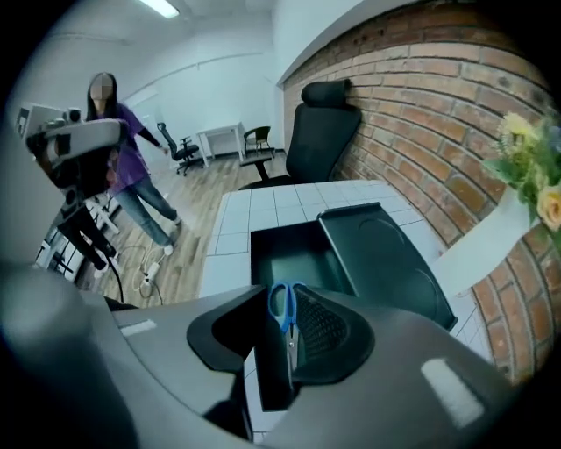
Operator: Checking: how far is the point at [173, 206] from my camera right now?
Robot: 1.584 m
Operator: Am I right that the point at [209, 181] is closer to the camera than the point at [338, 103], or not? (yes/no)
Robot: no
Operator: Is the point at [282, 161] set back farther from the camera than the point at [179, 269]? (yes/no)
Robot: yes
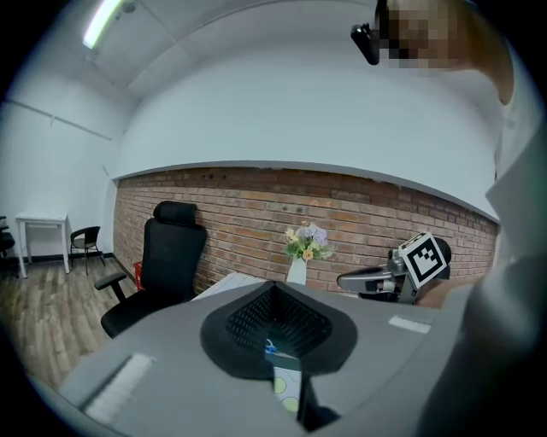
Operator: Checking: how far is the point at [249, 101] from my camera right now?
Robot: 0.681 m
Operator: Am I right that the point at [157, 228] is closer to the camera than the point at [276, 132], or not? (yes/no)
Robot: no
